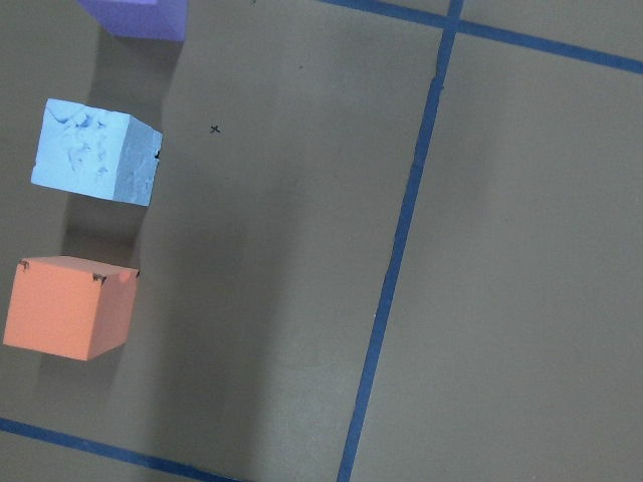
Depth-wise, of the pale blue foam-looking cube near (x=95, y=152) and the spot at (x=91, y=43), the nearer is the pale blue foam-looking cube near (x=95, y=152).
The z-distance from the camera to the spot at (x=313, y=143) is 37 cm.
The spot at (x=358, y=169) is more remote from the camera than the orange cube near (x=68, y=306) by 6 cm.
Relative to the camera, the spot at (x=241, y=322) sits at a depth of 37 cm.
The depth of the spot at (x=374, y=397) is 37 cm.
